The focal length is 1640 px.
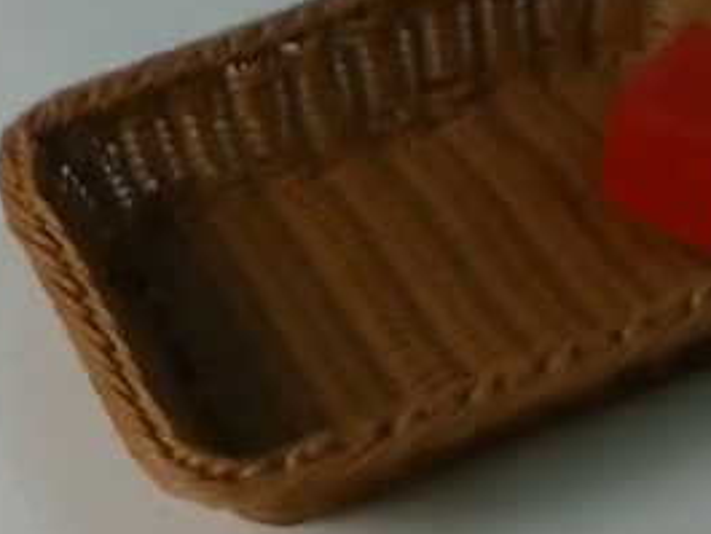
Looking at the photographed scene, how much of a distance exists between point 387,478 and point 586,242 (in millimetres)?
133

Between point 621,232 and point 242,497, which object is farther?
point 621,232

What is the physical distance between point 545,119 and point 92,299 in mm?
208

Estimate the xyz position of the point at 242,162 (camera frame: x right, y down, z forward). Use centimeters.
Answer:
(-4.3, -4.0, 62.5)

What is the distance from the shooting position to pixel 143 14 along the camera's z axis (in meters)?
0.718

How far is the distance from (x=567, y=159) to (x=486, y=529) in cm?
16.6

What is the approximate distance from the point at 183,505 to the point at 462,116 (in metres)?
0.202

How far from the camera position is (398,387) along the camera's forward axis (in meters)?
0.563

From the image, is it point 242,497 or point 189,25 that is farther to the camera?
point 189,25

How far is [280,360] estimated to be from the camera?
0.574m

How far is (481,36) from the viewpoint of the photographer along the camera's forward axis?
64.3cm

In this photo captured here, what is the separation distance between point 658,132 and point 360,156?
4.51 inches

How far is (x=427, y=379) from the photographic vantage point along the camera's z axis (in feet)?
1.854

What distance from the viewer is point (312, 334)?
0.582 meters

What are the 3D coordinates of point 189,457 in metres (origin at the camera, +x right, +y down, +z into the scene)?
(-0.049, 0.057, 0.486)

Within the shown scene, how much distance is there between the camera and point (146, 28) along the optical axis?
2.337 feet

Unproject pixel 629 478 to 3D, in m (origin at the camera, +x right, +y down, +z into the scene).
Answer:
(0.088, 0.069, 0.541)

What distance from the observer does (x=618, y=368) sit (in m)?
0.518

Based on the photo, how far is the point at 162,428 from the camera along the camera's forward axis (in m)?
0.493

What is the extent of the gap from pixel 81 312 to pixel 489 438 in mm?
139
